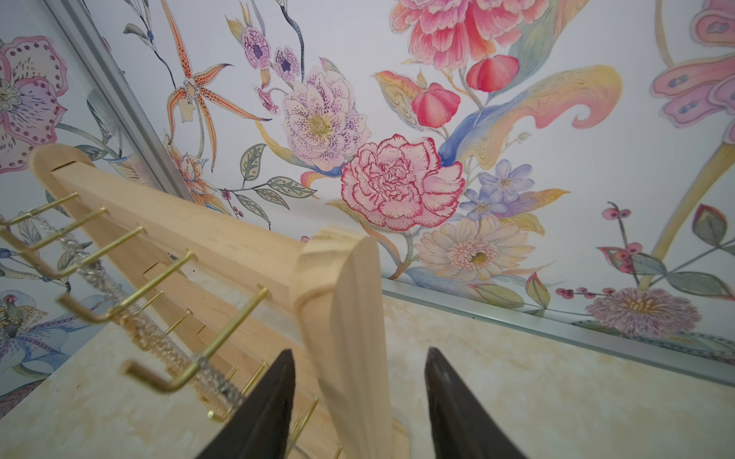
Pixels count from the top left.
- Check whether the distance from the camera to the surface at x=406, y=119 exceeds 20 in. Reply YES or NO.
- NO
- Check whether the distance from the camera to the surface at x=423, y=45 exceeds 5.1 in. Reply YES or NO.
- YES
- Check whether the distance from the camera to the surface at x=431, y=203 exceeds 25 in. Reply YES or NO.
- NO
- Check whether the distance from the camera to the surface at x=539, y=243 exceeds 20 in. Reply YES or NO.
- NO
